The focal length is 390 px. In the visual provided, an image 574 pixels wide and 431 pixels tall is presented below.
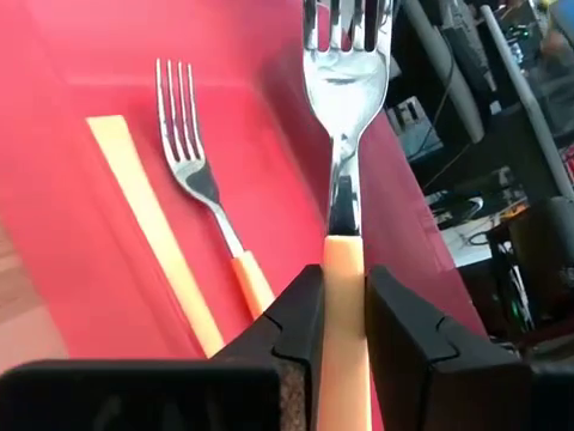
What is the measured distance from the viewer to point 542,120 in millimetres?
623

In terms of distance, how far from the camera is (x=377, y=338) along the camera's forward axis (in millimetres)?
85

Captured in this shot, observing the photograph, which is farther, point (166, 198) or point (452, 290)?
point (452, 290)

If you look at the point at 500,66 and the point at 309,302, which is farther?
the point at 500,66

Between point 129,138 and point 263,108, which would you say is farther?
point 263,108

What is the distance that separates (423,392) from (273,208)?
167 mm

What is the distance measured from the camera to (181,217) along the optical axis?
16.9cm

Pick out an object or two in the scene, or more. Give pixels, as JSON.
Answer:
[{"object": "orange-handled fork", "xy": [344, 144]}, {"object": "flat orange strip", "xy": [151, 228]}]

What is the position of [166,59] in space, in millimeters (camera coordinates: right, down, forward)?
(-57, -75, 187)

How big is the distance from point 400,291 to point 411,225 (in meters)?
0.173

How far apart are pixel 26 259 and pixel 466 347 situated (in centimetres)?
12.2

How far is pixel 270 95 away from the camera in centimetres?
26.0

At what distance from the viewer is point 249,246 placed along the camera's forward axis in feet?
0.643

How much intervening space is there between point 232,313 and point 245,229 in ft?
0.145

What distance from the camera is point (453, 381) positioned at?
0.052 metres

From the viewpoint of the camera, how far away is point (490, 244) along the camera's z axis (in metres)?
0.253

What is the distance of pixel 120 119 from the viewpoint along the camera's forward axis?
162mm

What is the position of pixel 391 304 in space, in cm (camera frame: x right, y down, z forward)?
(2.1, 1.8, 7.8)
